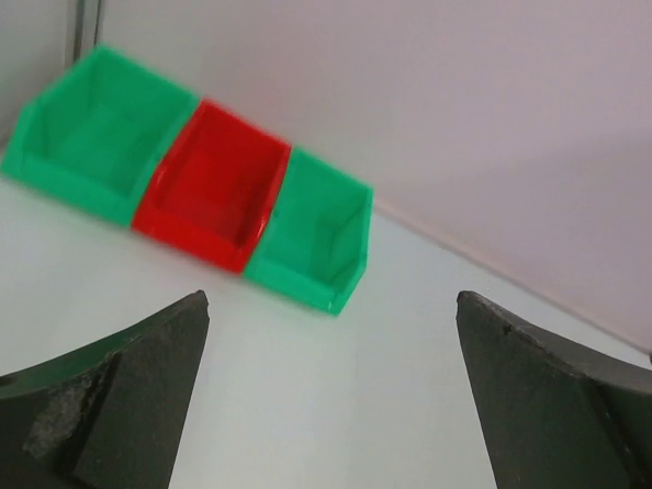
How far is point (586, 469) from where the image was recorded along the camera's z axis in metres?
0.07

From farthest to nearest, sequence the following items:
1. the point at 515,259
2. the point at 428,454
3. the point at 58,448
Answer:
the point at 515,259 → the point at 428,454 → the point at 58,448

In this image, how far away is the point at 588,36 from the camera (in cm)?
47.3

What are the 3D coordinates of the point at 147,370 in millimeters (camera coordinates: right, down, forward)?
(-42, 30, 102)

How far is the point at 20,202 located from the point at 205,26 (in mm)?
310

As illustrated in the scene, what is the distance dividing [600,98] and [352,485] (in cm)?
53.2

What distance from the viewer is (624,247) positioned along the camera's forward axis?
0.70 m

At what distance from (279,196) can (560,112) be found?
37.8 cm

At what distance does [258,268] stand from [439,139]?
33.3cm

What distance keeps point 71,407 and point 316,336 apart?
1.327 ft

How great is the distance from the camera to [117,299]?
1.269 ft

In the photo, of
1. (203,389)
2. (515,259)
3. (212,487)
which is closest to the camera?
(212,487)

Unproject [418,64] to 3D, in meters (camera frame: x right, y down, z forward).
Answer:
(0.115, -0.225, 0.531)

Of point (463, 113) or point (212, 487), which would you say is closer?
point (212, 487)

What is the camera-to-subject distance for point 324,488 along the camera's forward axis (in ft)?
1.28

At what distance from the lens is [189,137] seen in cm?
43.9

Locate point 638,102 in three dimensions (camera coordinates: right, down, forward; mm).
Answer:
(386, -176, 518)

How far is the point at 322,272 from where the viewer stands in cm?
52.2

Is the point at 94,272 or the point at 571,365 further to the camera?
the point at 94,272

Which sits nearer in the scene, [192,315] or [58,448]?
[58,448]

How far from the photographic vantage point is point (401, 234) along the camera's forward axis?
630 mm

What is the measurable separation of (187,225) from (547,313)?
0.61 meters

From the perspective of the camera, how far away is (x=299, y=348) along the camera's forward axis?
452 mm
